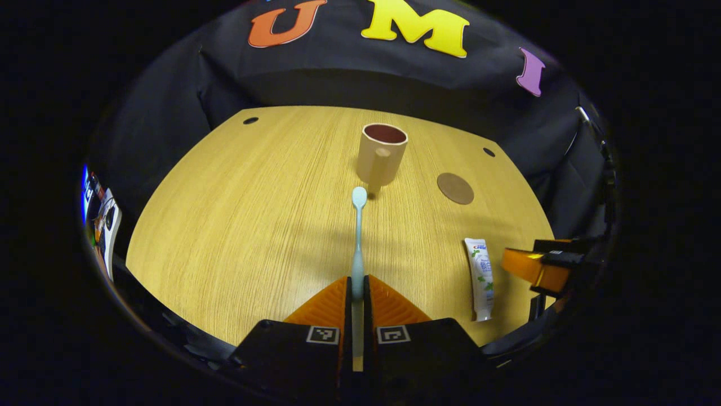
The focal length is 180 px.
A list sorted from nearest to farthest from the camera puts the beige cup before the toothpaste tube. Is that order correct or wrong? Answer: Wrong
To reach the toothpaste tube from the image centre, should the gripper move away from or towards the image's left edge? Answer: Away from
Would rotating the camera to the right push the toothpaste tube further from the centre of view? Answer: No
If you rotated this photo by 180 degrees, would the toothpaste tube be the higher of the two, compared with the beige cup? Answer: Yes
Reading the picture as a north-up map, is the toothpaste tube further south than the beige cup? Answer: Yes
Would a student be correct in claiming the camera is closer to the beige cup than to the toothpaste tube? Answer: No
